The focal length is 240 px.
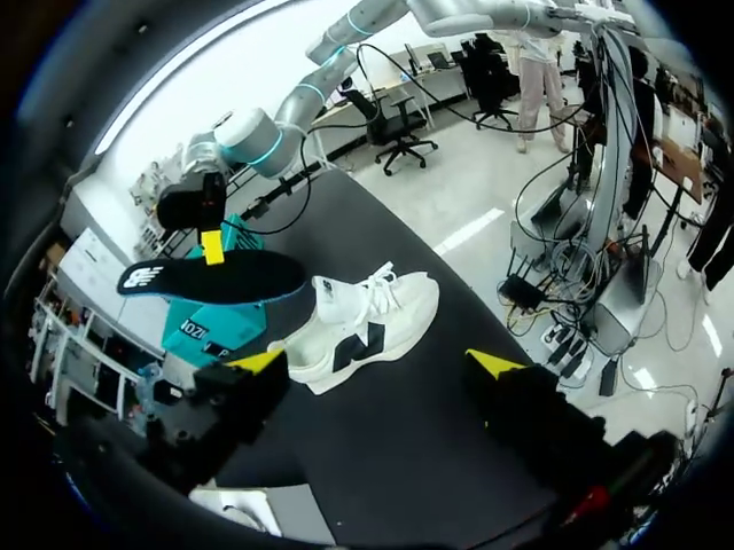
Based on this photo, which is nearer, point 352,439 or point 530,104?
point 352,439

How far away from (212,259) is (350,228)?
1.407 ft

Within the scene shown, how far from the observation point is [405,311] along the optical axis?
0.354 m

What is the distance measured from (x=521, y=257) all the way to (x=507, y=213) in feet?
1.888

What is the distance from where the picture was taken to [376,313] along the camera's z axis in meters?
0.340

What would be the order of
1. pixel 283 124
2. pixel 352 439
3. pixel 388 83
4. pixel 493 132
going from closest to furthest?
1. pixel 352 439
2. pixel 283 124
3. pixel 493 132
4. pixel 388 83

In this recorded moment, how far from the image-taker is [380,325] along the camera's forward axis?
34.7cm

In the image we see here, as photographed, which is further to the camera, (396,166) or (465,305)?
(396,166)

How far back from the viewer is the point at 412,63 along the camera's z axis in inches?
85.24

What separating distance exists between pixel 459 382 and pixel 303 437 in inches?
10.97

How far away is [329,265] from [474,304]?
1.126 ft

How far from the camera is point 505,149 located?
6.088 feet

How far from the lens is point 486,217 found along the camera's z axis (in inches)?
57.50

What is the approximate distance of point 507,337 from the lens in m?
0.316

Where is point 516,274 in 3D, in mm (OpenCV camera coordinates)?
(690, 22, 1001)

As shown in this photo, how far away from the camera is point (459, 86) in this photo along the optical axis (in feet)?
9.046

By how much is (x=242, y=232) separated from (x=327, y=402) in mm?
569

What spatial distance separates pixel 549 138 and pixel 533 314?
2.143m

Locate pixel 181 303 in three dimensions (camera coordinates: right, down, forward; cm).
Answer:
(-60.0, 10.6, 58.8)

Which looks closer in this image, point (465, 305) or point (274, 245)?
point (465, 305)

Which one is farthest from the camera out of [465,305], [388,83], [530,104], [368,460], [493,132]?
[388,83]

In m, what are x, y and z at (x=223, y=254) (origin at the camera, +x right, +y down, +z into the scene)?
(-0.174, -0.017, 0.246)

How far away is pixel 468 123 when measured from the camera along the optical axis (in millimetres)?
2457
